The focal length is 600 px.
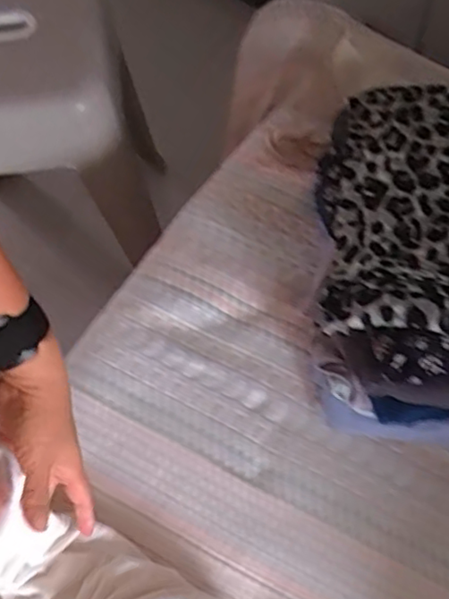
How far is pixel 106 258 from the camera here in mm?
1221

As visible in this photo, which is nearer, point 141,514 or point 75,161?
point 141,514

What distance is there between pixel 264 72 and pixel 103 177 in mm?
256

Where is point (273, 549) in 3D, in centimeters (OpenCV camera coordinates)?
(4.4, 23.3, 52.6)

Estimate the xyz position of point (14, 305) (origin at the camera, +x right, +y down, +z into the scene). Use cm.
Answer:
(-13.9, 0.8, 42.0)

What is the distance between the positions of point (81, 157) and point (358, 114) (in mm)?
374

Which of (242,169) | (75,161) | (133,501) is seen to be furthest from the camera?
(75,161)

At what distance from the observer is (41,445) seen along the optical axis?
1.435 feet

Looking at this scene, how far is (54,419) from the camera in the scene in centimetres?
44.5

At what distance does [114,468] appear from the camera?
57.8 centimetres

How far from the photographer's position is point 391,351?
49.7cm

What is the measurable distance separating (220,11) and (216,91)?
17.5cm

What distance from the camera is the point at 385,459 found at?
0.555 m

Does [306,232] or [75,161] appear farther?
[75,161]

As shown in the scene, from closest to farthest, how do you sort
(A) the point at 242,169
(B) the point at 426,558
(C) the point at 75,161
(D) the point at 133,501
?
(B) the point at 426,558, (D) the point at 133,501, (A) the point at 242,169, (C) the point at 75,161

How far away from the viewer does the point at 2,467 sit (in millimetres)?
439

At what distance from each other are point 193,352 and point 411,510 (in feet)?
0.883

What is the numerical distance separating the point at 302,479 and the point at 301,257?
0.242m

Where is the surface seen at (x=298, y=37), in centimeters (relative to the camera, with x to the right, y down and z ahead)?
(9.0, -30.1, 77.4)

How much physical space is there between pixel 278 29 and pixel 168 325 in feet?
1.311

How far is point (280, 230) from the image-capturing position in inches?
26.94

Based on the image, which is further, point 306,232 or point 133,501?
point 306,232

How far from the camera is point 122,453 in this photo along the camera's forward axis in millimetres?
583
